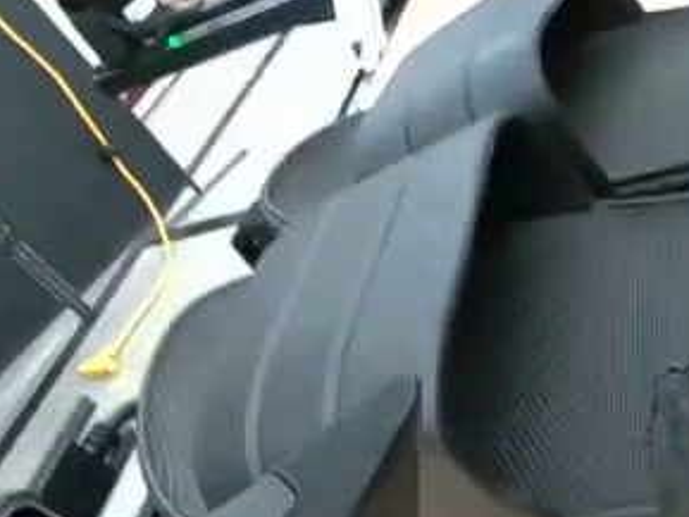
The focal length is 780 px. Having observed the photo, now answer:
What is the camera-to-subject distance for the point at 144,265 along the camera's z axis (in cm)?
229.8

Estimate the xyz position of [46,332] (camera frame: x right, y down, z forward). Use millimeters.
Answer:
(-787, 200, 2216)

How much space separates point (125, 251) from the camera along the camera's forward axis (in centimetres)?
236.4

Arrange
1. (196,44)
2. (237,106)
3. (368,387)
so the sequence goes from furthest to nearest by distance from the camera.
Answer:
1. (237,106)
2. (196,44)
3. (368,387)

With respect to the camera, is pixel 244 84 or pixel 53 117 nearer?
pixel 53 117

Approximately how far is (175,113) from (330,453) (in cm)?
307.0

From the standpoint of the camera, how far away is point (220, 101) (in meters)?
2.963

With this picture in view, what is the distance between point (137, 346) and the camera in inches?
78.63

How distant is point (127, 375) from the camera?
6.295 feet

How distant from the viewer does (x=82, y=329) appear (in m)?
2.204

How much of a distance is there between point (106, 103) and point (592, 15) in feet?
7.171

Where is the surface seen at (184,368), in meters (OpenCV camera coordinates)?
(-0.050, 0.035, 0.258)

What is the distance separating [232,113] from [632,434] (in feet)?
9.146

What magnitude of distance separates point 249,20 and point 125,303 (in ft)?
5.649

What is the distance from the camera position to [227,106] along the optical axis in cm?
290.6

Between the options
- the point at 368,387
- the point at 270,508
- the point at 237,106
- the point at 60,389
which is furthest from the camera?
the point at 237,106

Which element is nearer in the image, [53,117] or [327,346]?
[327,346]

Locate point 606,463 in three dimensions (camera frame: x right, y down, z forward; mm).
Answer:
(55, 43, 157)

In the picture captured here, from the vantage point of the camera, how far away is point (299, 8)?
1.828ft

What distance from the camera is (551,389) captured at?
17.5 cm

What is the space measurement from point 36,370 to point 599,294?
7.010ft

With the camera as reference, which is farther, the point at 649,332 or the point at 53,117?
the point at 53,117

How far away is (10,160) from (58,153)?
4.91 inches
